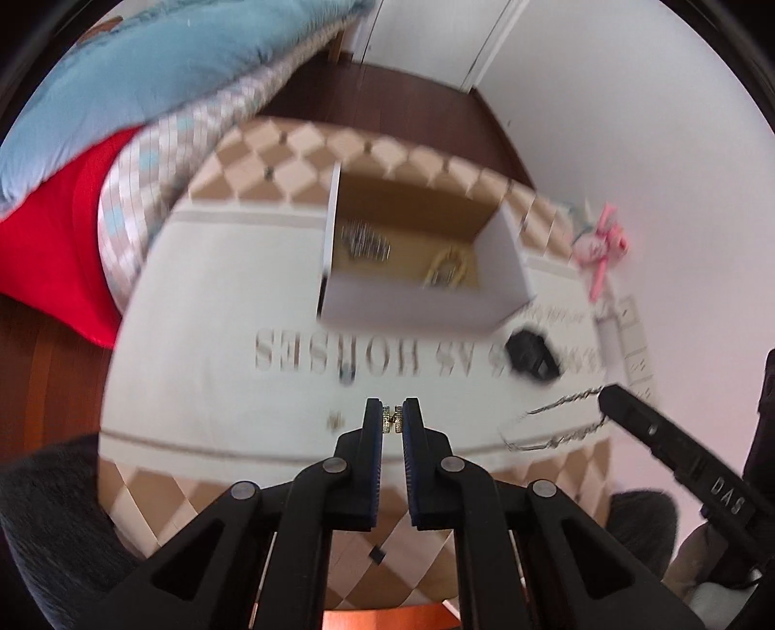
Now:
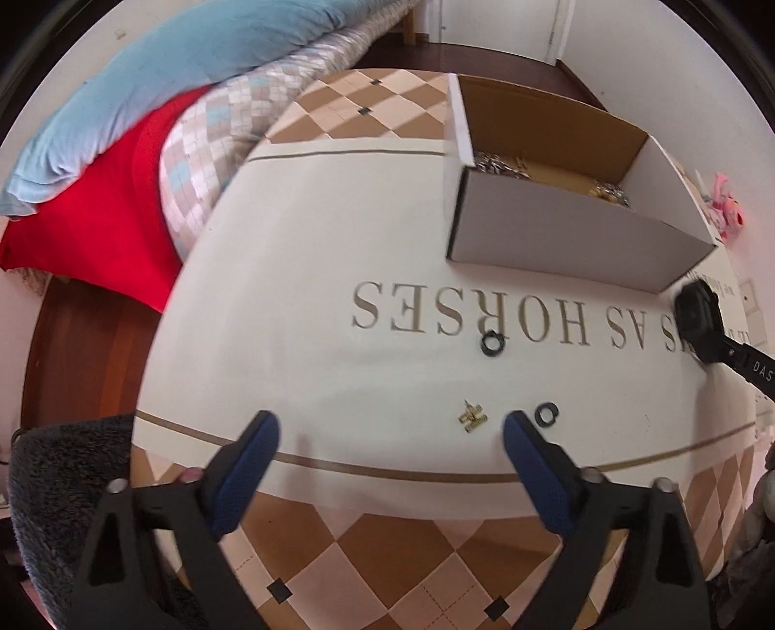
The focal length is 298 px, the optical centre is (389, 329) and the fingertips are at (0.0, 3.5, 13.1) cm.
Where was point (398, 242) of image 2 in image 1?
[285, 299]
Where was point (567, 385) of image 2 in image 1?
[400, 403]
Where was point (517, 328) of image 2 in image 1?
[364, 364]
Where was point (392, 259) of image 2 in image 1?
[281, 313]
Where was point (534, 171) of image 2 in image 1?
[394, 241]
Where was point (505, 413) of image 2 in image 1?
[358, 422]
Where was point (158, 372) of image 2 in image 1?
[117, 398]
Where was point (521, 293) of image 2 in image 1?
[370, 335]
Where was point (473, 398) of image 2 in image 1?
[335, 411]
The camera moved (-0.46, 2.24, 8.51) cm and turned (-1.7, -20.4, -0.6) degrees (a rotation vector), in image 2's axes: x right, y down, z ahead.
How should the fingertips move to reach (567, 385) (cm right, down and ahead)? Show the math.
Same point in image 1: (400, 403)
Lens distortion: too large to triangulate
Estimated depth ≈ 14.4 cm
Right of the camera ≈ 10.0 cm
Down from the camera ≈ 3.2 cm
From the fingertips = (right, down, depth) - fingertips = (10.0, 3.2, 14.4) - (0.0, 3.5, 13.1) = (10.0, -0.3, 1.3) cm
Would the fingertips close on that exact spot? no
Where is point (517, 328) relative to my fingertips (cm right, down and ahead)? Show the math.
Same point in image 1: (364, 364)
Lens distortion: too large to triangulate
Estimated depth ≈ 15.7 cm
Right of the camera ≈ 7.2 cm
Down from the camera ≈ 0.0 cm
From the fingertips = (right, down, depth) - fingertips = (7.2, 0.0, 15.7) - (0.0, 3.5, 13.1) = (7.2, -3.5, 2.6) cm
Would the fingertips close on that exact spot? no
